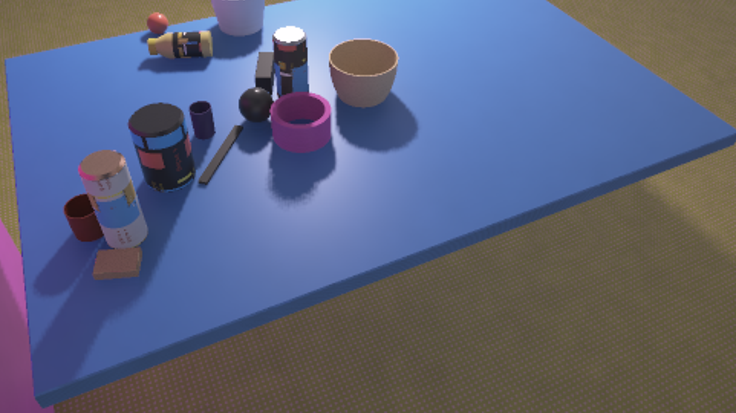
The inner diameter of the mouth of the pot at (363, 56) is 11.1 cm.
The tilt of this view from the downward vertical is 44 deg.
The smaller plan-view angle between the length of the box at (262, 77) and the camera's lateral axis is 88 deg.
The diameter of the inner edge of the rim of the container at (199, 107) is 3.1 cm.
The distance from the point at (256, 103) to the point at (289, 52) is 9.5 cm.
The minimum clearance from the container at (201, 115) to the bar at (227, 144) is 2.4 cm.
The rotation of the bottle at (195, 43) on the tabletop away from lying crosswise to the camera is 8 deg.
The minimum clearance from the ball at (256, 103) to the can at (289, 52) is 1.5 cm.
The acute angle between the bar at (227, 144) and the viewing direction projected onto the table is 12 deg.
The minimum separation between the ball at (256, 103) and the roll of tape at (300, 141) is 0.8 cm.
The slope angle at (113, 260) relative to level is 0 deg.
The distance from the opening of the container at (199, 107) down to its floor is 4.8 cm.
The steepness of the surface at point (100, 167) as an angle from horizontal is 2 deg.
